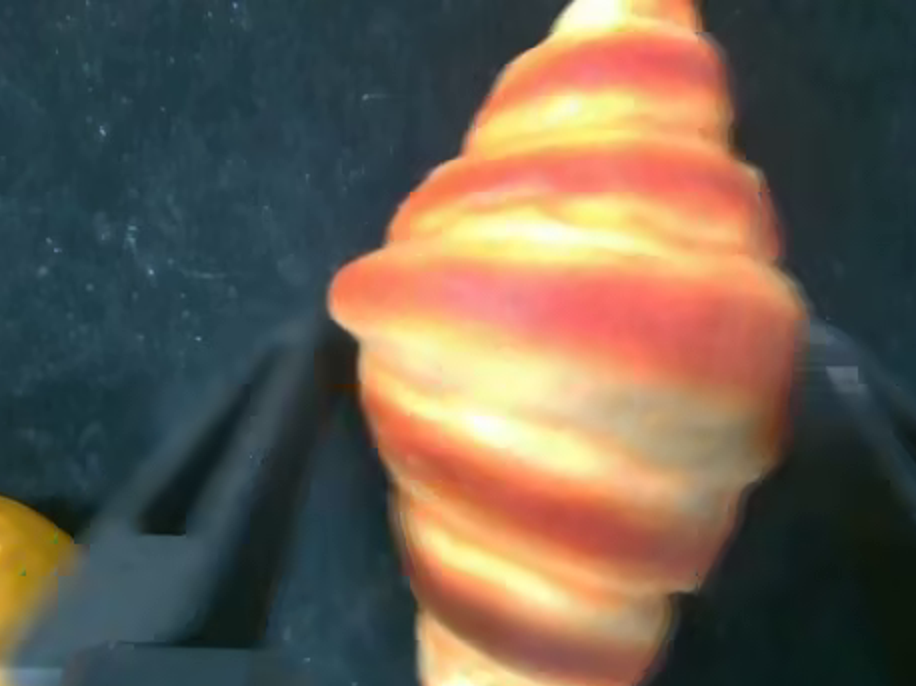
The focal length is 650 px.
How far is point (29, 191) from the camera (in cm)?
13.3
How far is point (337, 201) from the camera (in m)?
0.132
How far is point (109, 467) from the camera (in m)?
0.138
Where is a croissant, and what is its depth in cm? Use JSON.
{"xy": [571, 309], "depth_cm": 8.5}
